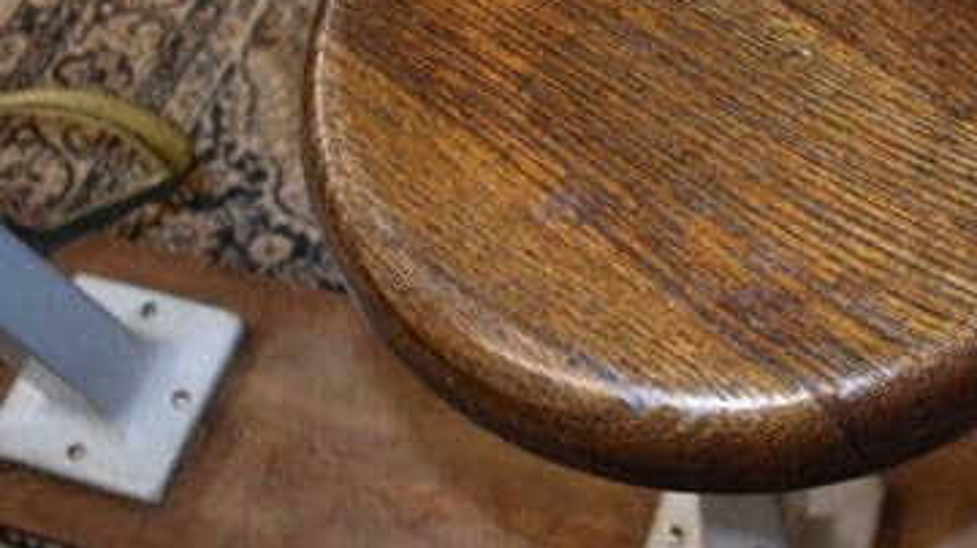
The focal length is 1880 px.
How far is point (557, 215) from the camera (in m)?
0.79
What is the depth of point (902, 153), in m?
0.79
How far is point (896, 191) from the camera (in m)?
0.79
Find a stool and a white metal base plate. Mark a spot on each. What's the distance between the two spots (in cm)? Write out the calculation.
Stool: at (739, 153), depth ≈ 79.9 cm
White metal base plate: at (147, 408), depth ≈ 121.8 cm
Difference in the image plane ≈ 42.2 cm
Depth difference = 121.8 - 79.9 = 41.9 cm
Straight-line distance = √(difference in the image plane² + depth difference²) = √(42.2² + 41.9²) = 59.5 cm
